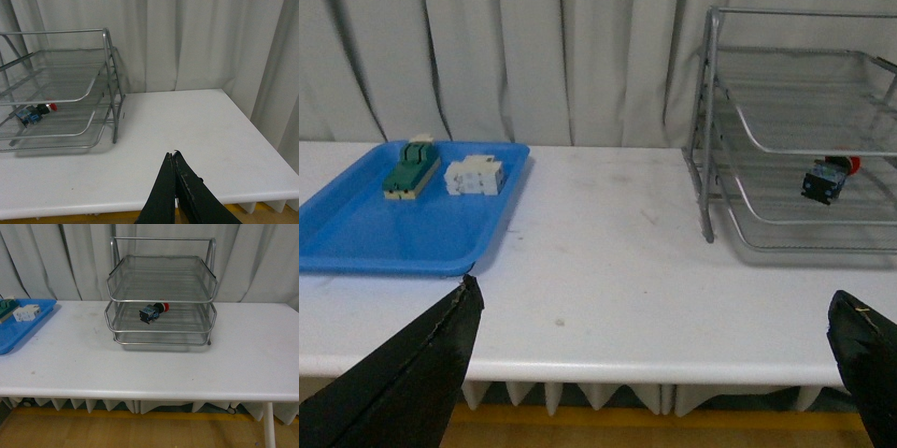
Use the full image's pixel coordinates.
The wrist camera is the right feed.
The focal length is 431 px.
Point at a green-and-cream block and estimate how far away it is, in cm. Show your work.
Pixel: (410, 168)
Endpoints: (399, 163), (428, 182)
Apparent span = sqrt((428 - 399)^2 + (182 - 163)^2) = 35 px
Actual span: about 5.2 cm
Distance = focal length * actual span / apparent span = 431 * 5.2 / 35 = 64.0 cm
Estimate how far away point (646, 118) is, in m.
0.730
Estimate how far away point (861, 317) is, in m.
0.087
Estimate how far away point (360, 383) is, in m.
0.067
